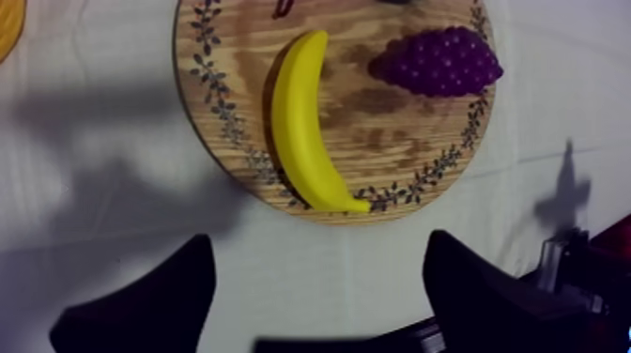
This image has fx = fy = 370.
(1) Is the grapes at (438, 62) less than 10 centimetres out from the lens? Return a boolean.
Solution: false
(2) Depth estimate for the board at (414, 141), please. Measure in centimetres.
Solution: 35.0 centimetres
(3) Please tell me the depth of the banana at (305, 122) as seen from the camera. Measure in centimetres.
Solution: 27.8 centimetres
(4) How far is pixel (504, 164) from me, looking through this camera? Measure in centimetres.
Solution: 40.5 centimetres
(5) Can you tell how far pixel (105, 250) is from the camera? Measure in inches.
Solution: 10.6 inches
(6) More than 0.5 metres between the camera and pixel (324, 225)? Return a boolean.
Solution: false
